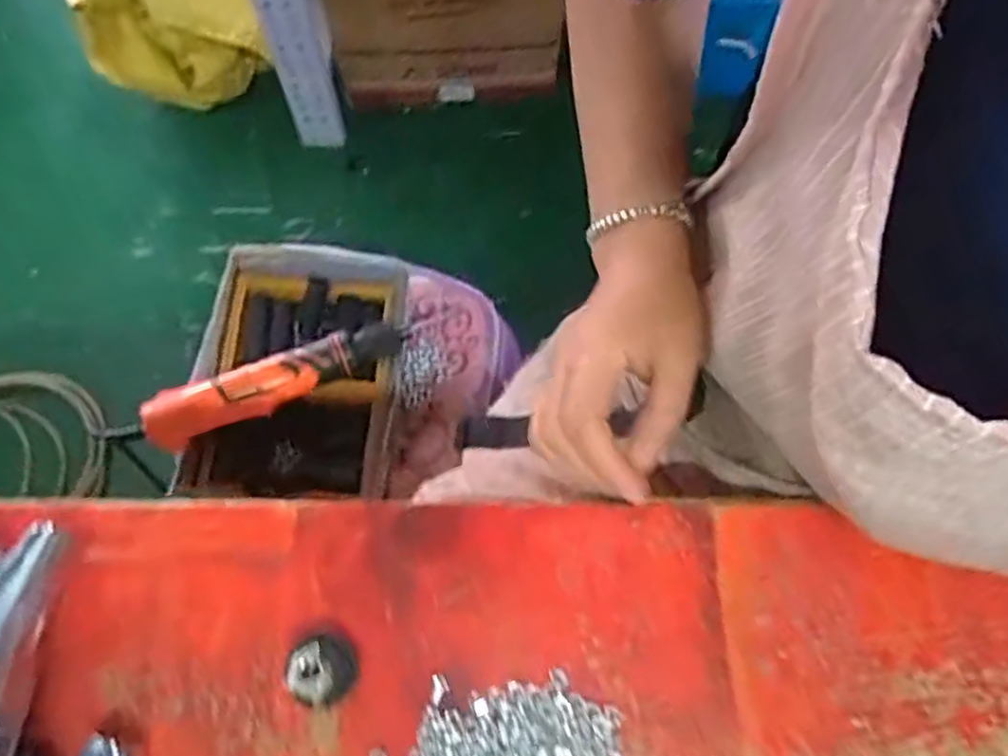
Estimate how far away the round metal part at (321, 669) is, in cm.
31.7
